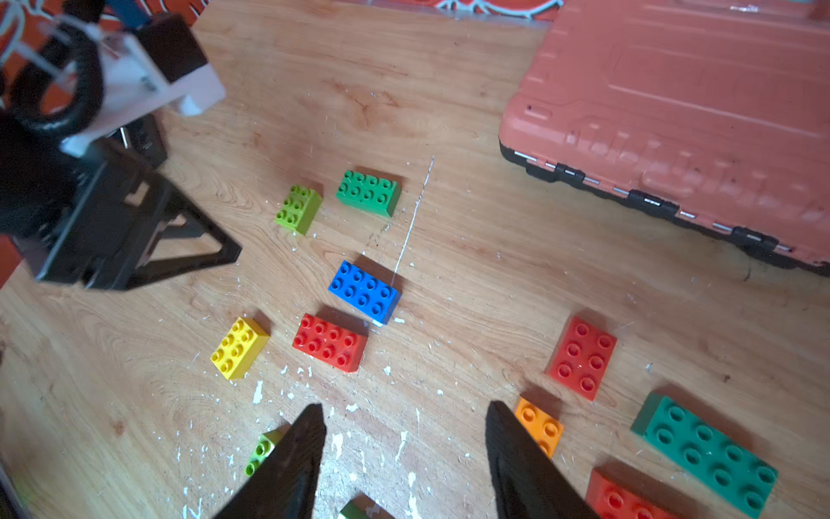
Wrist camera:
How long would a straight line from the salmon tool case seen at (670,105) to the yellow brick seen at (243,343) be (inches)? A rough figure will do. About 16 in apart.
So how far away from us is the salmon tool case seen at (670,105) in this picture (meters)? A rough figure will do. It's about 0.22 m away.
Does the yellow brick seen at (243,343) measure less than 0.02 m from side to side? nope
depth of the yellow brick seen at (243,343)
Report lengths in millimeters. That's 291 mm.
